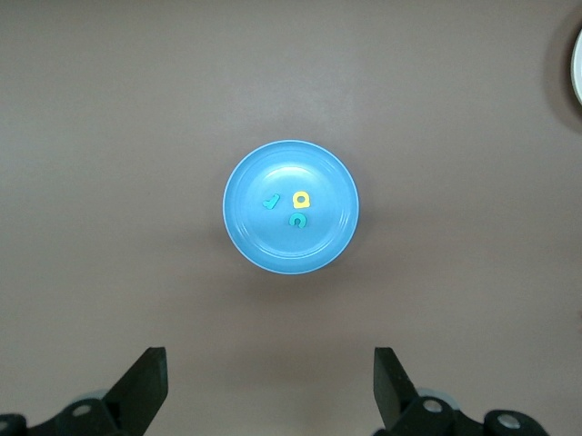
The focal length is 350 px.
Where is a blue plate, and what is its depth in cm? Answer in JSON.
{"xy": [289, 202], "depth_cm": 52.9}
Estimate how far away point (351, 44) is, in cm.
49.5
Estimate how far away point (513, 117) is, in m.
0.51
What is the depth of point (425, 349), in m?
0.58
